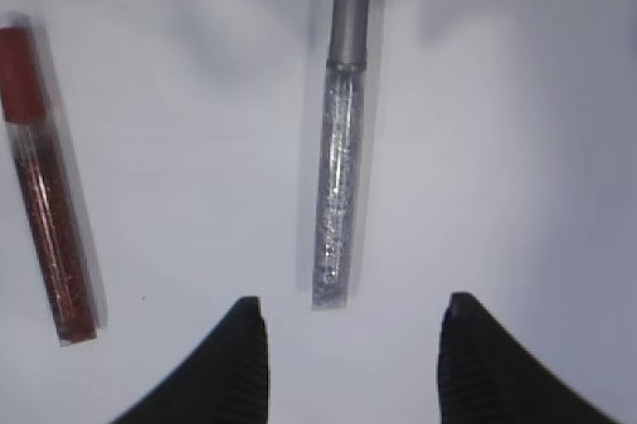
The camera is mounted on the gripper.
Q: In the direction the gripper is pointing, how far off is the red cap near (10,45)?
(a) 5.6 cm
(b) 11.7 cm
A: (b)
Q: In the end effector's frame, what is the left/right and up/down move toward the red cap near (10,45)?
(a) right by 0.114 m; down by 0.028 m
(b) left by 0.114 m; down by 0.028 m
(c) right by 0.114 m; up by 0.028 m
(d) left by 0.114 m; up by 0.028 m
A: (d)
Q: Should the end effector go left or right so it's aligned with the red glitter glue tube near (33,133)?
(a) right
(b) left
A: (b)
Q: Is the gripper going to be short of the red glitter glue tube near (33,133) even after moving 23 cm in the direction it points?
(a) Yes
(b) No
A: (b)
